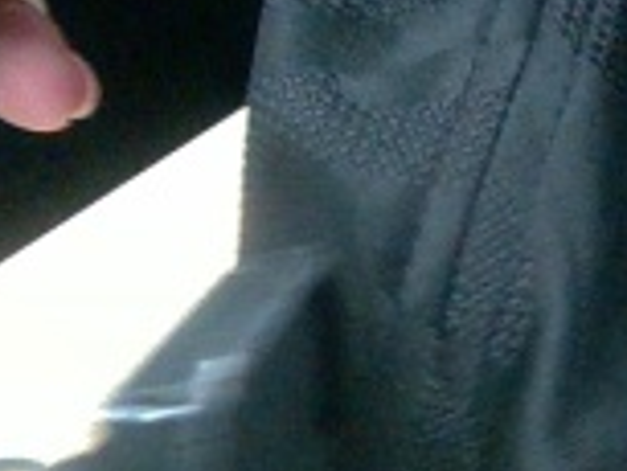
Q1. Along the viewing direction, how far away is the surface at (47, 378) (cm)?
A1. 48.5 centimeters.

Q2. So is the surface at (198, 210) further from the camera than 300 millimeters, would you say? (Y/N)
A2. Y.

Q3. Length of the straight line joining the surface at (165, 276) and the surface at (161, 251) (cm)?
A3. 2.9 centimeters.

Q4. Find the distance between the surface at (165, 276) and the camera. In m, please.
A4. 0.534 meters.

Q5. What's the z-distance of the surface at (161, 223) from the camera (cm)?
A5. 58.9 centimeters.

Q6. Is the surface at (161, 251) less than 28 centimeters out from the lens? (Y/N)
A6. N.

